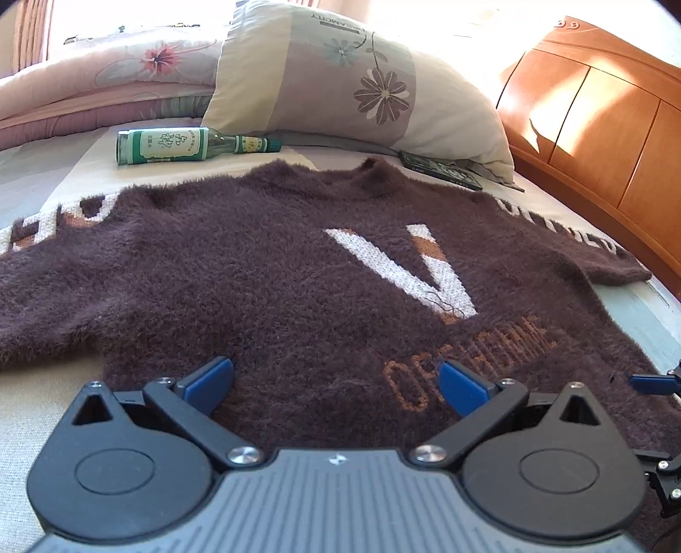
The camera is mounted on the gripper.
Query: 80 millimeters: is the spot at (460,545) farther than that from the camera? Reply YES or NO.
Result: NO
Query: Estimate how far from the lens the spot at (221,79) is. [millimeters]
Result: 399 millimeters
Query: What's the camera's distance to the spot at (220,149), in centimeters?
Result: 38.6 centimeters
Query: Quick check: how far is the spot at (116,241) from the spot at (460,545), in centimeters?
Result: 23.9 centimeters
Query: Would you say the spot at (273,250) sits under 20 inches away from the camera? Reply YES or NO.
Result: YES
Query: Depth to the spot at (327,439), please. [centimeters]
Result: 12.0 centimeters
